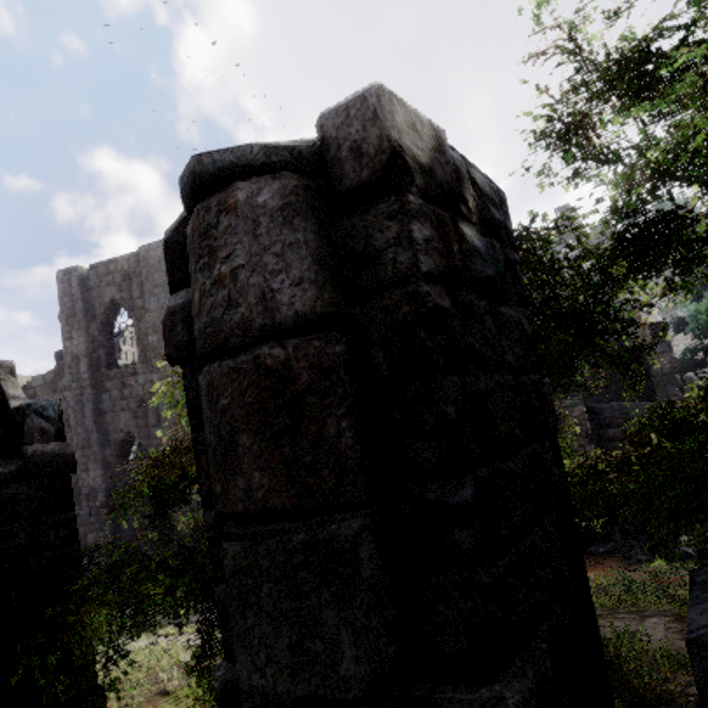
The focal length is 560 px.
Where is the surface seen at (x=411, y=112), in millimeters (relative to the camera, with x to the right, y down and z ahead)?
(216, -900, 2122)

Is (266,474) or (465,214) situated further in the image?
(465,214)

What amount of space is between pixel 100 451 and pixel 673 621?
22.6m

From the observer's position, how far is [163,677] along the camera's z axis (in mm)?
12224

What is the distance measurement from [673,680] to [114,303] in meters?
24.6

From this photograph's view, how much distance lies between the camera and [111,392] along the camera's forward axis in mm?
25164

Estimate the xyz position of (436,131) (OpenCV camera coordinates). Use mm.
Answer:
(334, -899, 2296)

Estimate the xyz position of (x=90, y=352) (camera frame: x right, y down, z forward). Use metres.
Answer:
(-11.87, -0.07, 25.60)

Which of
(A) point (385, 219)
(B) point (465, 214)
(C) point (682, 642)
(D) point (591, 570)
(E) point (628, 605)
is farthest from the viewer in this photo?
(D) point (591, 570)

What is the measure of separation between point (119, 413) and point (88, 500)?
408 cm

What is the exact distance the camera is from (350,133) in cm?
204

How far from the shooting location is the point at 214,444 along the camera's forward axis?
209 centimetres

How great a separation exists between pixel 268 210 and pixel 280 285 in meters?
0.28

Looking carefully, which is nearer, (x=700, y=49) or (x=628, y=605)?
(x=700, y=49)

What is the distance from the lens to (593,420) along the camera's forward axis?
961 inches

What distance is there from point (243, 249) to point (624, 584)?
14208mm

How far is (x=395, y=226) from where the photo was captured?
1.98 metres

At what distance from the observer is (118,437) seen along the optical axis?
24.8m

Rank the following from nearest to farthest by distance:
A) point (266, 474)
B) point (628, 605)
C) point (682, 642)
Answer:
point (266, 474) < point (682, 642) < point (628, 605)

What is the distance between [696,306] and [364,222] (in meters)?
36.7

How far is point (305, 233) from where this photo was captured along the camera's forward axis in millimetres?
2049

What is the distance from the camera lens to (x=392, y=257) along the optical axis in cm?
198
